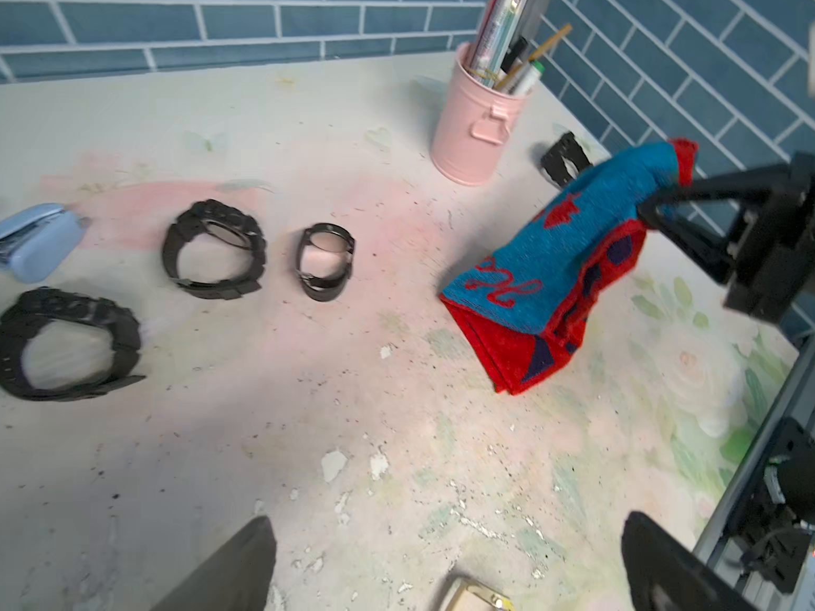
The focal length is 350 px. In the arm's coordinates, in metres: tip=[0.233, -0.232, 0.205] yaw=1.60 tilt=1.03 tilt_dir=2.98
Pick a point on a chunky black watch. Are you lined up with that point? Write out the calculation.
Chunky black watch: at (44, 305)
Spot straight below the gripper: (367, 534)
Gap right in the picture ~ -0.237 m
Gap up in the picture ~ 0.128 m
Picture right, in the arm's axes = (cos(yaw), sin(yaw)) = (cos(1.60), sin(1.60)) = (-0.029, 1.000)
Picture up, in the arm's axes = (-sin(yaw), cos(yaw)) = (-1.000, -0.029)
Move = gap right * picture right + gap up * picture up = -0.237 * (-0.029, 1.000) + 0.128 * (-1.000, -0.029) = (-0.121, -0.241) m
New position = tip + move = (0.233, -0.232) + (-0.121, -0.241) = (0.112, -0.473) m
Length of the move = sqrt((-0.121)**2 + (-0.241)**2) = 0.270 m
Lined up (within 0.02 m)? 0.270 >= 0.02, so no
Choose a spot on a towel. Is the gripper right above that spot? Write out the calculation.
Towel: at (520, 303)
Spot straight below the gripper: (367, 534)
Gap right in the picture ~ 0.115 m
Gap up in the picture ~ 0.175 m
Picture right, in the arm's axes = (cos(yaw), sin(yaw)) = (cos(1.60), sin(1.60)) = (-0.029, 1.000)
Picture up, in the arm's axes = (-sin(yaw), cos(yaw)) = (-1.000, -0.029)
Move = gap right * picture right + gap up * picture up = 0.115 * (-0.029, 1.000) + 0.175 * (-1.000, -0.029) = (-0.178, 0.110) m
New position = tip + move = (0.233, -0.232) + (-0.178, 0.110) = (0.055, -0.122) m
Length of the move = sqrt((-0.178)**2 + 0.110**2) = 0.209 m
Lined up (within 0.02 m)? 0.209 >= 0.02, so no
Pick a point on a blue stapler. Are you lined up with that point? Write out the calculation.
Blue stapler: at (30, 246)
Spot straight below the gripper: (367, 534)
Gap right in the picture ~ -0.263 m
Gap up in the picture ~ 0.169 m
Picture right, in the arm's axes = (cos(yaw), sin(yaw)) = (cos(1.60), sin(1.60)) = (-0.029, 1.000)
Picture up, in the arm's axes = (-sin(yaw), cos(yaw)) = (-1.000, -0.029)
Move = gap right * picture right + gap up * picture up = -0.263 * (-0.029, 1.000) + 0.169 * (-1.000, -0.029) = (-0.161, -0.268) m
New position = tip + move = (0.233, -0.232) + (-0.161, -0.268) = (0.072, -0.500) m
Length of the move = sqrt((-0.161)**2 + (-0.268)**2) = 0.313 m
Lined up (within 0.02 m)? 0.313 >= 0.02, so no
